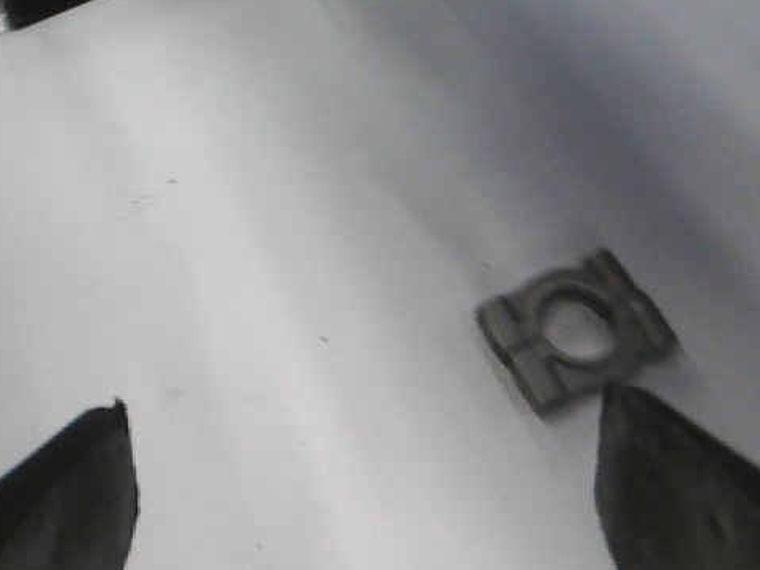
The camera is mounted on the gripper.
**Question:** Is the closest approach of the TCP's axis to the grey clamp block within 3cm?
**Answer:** no

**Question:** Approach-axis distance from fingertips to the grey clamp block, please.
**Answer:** around 12.1cm

